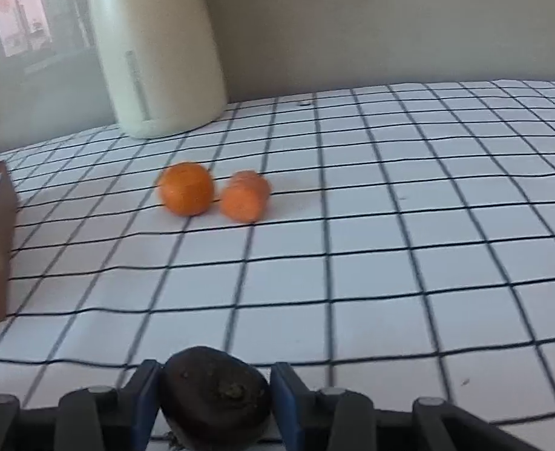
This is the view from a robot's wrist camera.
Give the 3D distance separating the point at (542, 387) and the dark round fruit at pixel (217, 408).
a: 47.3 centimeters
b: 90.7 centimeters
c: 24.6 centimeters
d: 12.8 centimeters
d
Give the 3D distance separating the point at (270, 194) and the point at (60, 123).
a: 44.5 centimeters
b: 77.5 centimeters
a
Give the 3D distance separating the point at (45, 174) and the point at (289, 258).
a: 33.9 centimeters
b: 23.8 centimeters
a
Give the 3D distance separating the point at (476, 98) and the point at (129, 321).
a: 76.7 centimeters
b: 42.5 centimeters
b
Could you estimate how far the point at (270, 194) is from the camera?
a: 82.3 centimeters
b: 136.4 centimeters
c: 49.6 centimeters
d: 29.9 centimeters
d
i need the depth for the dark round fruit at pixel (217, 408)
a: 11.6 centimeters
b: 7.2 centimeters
a
